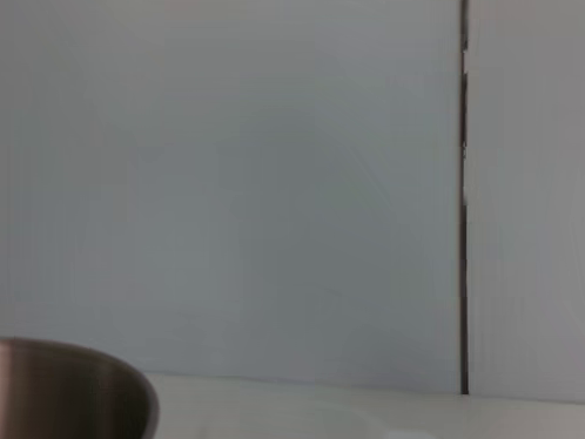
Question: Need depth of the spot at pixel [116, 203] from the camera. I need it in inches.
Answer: 21.0 in

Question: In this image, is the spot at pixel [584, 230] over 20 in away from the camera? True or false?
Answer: false

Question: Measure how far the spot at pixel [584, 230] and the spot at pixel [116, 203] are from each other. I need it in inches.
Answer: 12.9 in

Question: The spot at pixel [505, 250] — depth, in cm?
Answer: 45.7 cm

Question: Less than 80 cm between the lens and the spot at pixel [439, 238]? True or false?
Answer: true

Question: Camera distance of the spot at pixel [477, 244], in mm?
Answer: 461 mm

